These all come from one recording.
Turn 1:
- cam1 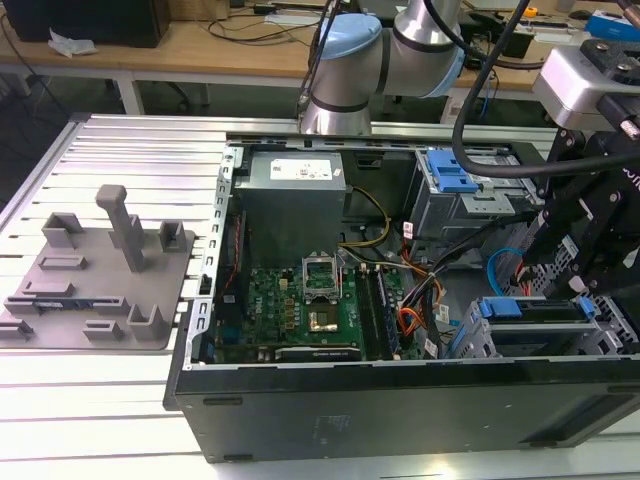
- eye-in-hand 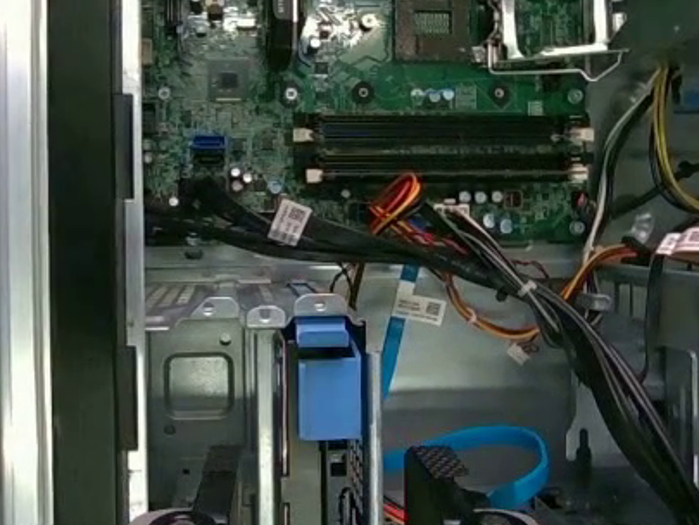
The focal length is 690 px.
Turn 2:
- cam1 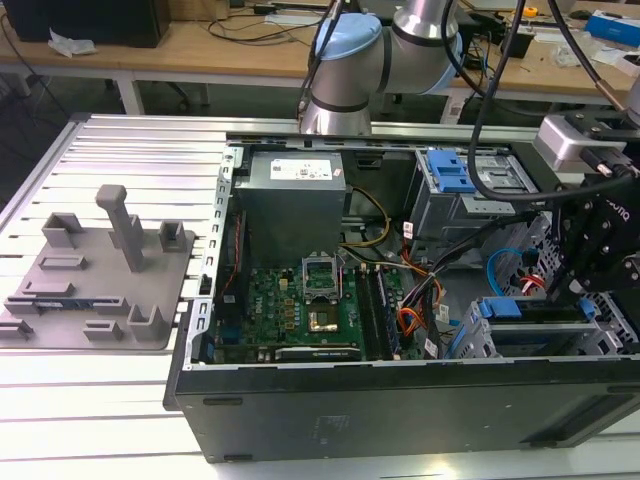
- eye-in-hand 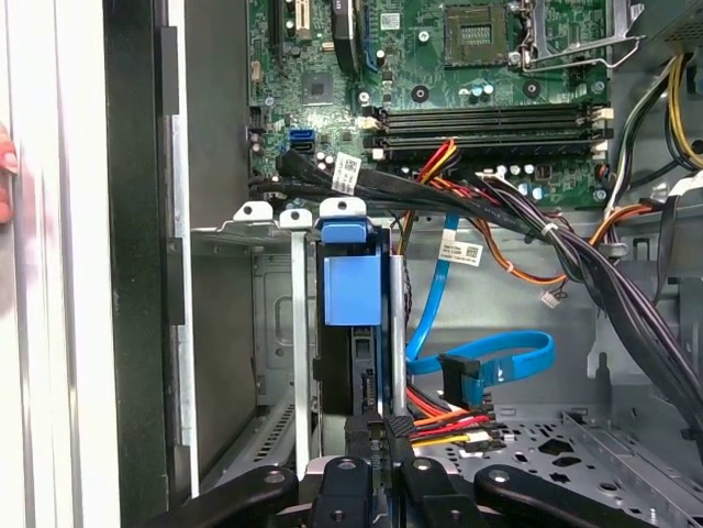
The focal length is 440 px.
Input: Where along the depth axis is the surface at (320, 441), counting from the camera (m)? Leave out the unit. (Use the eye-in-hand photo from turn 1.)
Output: 0.233
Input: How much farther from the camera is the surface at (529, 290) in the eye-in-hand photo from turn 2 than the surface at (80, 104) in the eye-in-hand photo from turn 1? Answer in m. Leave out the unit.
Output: 0.121
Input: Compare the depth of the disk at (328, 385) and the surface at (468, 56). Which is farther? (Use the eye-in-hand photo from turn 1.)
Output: surface at (468, 56)
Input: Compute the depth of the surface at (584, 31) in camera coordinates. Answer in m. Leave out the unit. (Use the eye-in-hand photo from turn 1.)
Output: 0.375
